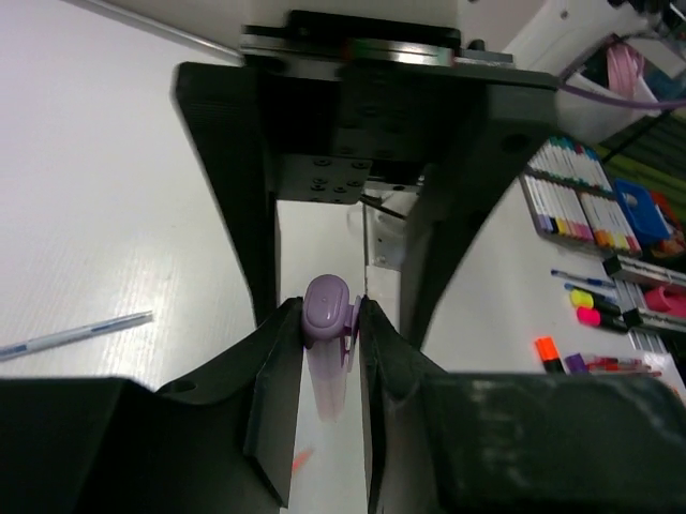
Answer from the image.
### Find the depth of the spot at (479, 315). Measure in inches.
I'd say 23.4 in.

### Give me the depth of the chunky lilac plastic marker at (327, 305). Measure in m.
It's about 0.131 m away.

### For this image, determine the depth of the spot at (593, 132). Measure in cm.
Roughly 99.2 cm.

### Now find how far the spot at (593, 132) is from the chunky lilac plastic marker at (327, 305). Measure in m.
The distance is about 1.091 m.

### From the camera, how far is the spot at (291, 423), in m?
0.118 m.

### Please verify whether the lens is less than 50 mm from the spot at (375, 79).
no

